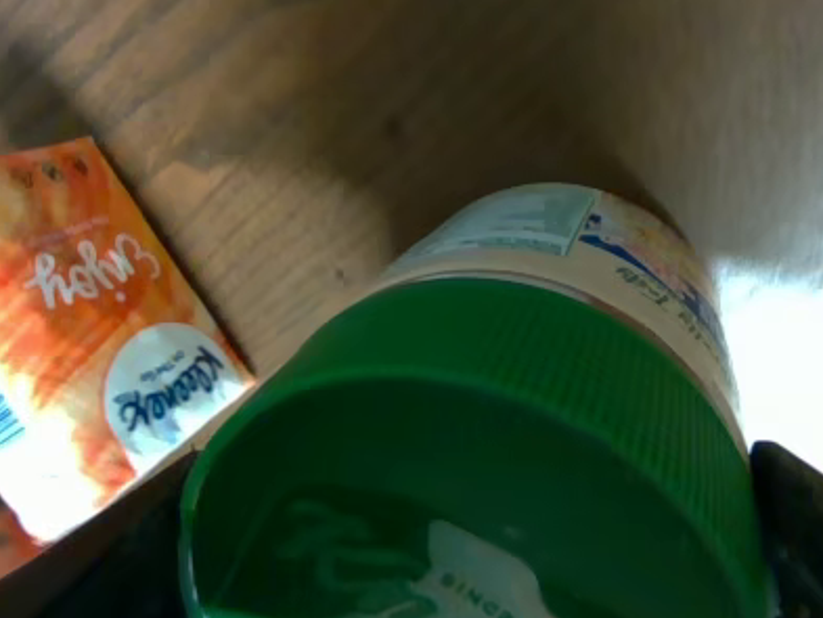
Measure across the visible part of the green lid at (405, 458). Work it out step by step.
True size ≈ 6.0 cm
Edges: (199, 458), (740, 458)
Size in pixels = 740 - 199 = 541 px
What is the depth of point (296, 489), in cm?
7.0
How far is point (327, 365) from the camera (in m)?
0.068
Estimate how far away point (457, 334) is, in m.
0.070
